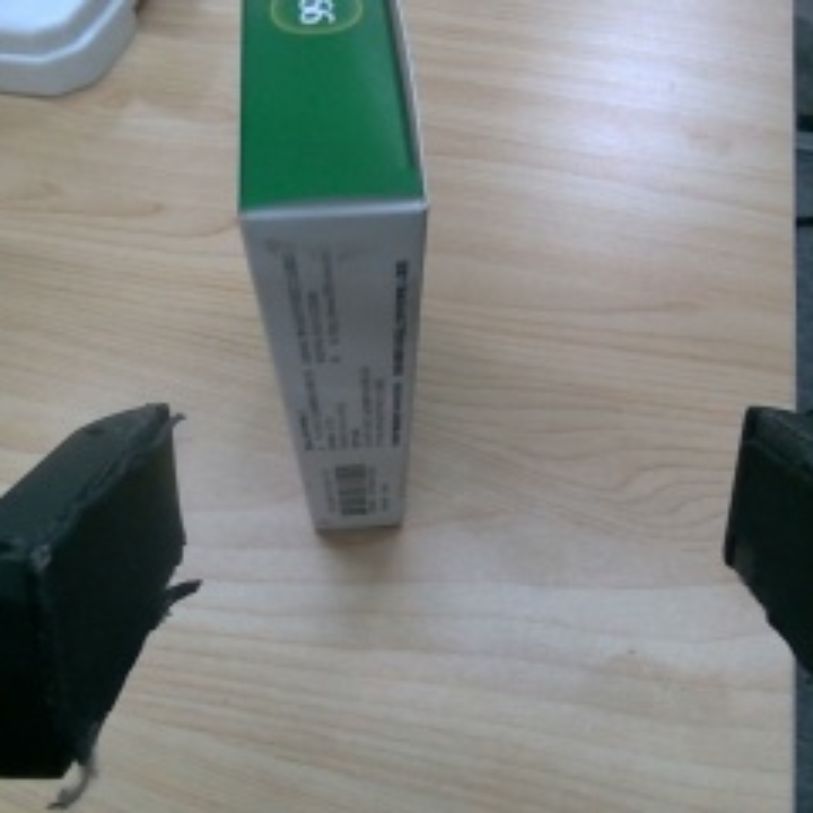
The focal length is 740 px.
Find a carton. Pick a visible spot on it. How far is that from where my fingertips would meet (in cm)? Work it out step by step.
Where the fingertips would meet: pixel (453, 448), depth ≈ 11.2 cm
Carton: pixel (340, 289), depth ≈ 12.5 cm
Forward = object depth - fingertip depth = 12.5 - 11.2 = 1.3 cm
Right of the fingertips ≈ -1.8 cm
Down from the fingertips ≈ -2.6 cm
Distance = sqrt(forward^2 + right^2 + down^2) = sqrt(1.3^2 + (-1.8)^2 + (-2.6)^2) = 3.4 cm
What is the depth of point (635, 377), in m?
0.26
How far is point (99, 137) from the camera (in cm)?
31.8
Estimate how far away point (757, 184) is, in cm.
29.7
